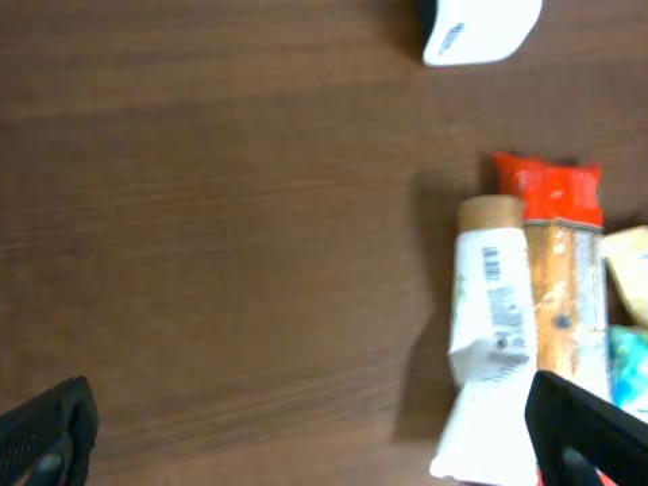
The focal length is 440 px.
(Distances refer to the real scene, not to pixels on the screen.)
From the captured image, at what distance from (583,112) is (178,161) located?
37.1 cm

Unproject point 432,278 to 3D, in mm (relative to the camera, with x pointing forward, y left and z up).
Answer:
(365, -90, -30)

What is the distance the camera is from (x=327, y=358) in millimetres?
342

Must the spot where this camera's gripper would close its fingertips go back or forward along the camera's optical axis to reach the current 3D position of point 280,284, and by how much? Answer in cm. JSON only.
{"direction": "forward", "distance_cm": 25.3}

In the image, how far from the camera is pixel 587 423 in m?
0.072

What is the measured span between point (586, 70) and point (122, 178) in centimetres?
43.5

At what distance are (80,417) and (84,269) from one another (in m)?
0.272

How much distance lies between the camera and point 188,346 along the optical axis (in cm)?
33.0

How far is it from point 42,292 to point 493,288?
339mm

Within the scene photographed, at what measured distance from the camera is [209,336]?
333 mm

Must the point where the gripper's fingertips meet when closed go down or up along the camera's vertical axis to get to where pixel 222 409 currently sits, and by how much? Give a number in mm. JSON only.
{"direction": "down", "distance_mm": 91}

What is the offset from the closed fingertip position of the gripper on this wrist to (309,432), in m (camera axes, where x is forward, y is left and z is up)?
(0.236, 0.008, -0.110)

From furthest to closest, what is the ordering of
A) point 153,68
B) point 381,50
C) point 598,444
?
point 381,50 > point 153,68 > point 598,444

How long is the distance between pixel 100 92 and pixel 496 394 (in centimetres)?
38.6

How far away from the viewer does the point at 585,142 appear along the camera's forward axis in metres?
0.407

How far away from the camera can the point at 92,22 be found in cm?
36.5

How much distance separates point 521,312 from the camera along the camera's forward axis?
0.326 metres

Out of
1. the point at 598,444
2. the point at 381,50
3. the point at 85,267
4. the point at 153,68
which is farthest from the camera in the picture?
the point at 381,50

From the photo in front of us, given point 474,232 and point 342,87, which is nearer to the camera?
point 474,232

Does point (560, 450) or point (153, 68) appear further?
point (153, 68)

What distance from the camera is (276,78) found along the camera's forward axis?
378mm

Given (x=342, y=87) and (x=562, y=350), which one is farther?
(x=342, y=87)

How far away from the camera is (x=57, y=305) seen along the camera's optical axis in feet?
1.058

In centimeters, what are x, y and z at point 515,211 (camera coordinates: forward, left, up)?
(34.7, -15.0, 2.5)

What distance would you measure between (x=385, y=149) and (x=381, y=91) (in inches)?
2.15

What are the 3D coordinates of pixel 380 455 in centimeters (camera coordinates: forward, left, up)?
(33.5, -4.3, -16.3)

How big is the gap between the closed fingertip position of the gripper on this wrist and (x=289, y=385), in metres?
0.252
